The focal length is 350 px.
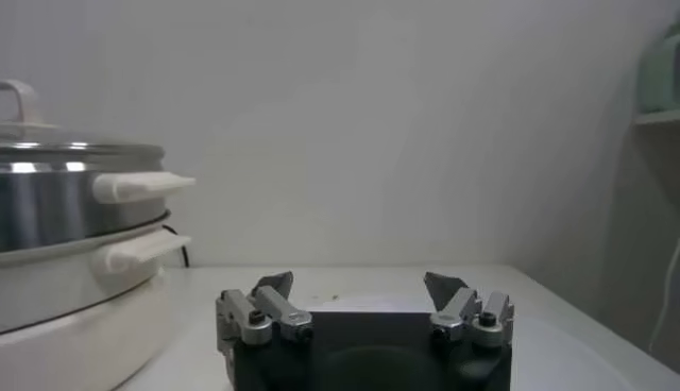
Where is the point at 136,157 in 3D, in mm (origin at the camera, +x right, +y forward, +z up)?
(-197, 328, 37)

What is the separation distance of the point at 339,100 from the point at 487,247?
40.0 cm

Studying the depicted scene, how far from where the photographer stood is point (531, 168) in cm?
65.6

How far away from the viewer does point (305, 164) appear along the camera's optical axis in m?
0.66

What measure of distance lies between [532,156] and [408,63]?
29.2 centimetres

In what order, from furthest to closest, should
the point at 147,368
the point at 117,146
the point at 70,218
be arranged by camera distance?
1. the point at 147,368
2. the point at 117,146
3. the point at 70,218

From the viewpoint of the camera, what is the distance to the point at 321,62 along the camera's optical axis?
63.4cm

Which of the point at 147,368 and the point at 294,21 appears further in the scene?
the point at 294,21

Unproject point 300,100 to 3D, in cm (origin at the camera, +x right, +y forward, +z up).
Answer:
(-8.1, 64.5, 17.9)

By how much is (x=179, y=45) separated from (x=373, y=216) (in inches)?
19.00

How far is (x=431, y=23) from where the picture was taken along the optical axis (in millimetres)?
618

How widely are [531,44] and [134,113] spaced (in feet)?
2.45

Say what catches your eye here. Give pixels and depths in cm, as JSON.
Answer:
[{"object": "steamer", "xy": [64, 213], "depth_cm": 26.6}]

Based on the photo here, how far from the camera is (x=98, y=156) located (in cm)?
29.0

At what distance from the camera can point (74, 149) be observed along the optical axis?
0.27 metres

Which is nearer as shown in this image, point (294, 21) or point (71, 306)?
point (71, 306)

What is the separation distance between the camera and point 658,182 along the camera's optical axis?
657 millimetres

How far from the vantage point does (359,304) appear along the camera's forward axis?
0.51 metres
